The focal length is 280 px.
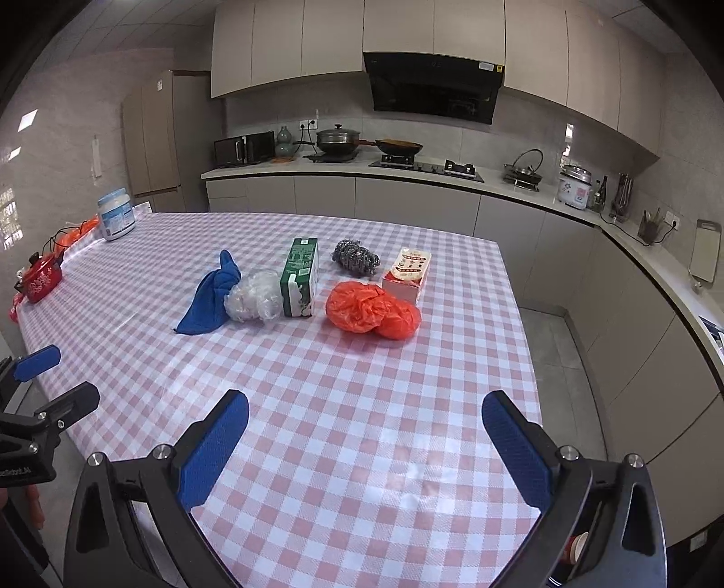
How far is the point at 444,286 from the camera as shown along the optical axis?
1.360ft

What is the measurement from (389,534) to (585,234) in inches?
76.60

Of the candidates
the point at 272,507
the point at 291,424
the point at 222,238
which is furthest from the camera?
the point at 222,238

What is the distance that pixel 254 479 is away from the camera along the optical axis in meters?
0.185

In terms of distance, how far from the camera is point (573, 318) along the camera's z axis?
1.557m

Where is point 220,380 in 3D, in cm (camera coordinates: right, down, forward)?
(-15.6, 7.4, 26.4)

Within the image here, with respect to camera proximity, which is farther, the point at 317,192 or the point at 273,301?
the point at 317,192

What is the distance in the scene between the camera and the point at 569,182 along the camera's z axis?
126.7cm

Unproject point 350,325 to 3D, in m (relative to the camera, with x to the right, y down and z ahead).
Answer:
(-0.015, 0.014, 0.293)

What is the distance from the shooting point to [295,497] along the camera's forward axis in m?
0.177

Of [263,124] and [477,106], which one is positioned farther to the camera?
[263,124]

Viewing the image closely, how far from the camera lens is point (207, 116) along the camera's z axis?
1.688 metres

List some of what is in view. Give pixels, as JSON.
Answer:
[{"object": "red pot", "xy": [41, 278]}]

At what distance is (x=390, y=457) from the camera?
0.210 meters

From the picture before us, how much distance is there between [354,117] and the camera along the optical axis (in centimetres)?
178.0

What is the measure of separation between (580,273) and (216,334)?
6.805 feet

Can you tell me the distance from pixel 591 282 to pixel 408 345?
1.767 metres

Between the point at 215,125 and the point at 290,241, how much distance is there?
2.357 m
